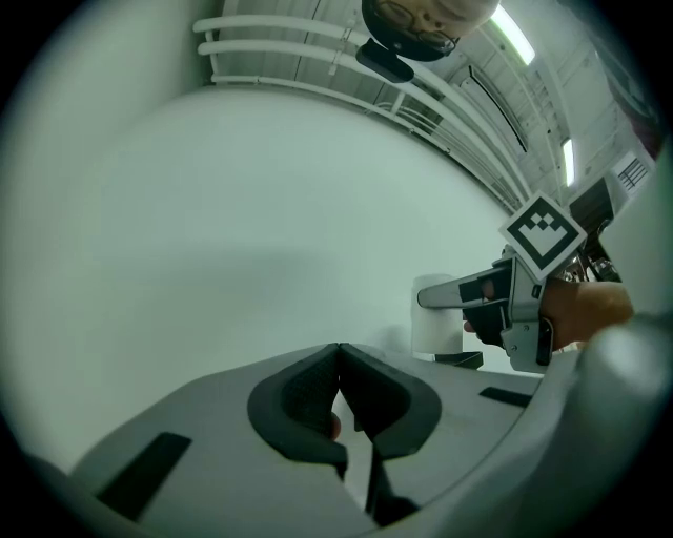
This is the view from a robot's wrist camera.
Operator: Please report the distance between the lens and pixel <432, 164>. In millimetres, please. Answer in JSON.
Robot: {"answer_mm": 823}
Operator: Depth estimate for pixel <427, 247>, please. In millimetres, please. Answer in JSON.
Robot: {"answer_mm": 383}
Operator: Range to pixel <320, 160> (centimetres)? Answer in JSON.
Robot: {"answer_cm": 40.5}
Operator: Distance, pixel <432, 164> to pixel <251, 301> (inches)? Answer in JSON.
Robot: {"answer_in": 47.2}
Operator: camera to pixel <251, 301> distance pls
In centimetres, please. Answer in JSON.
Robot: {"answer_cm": 20.3}
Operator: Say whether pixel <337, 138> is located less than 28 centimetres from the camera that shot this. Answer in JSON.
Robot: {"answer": false}
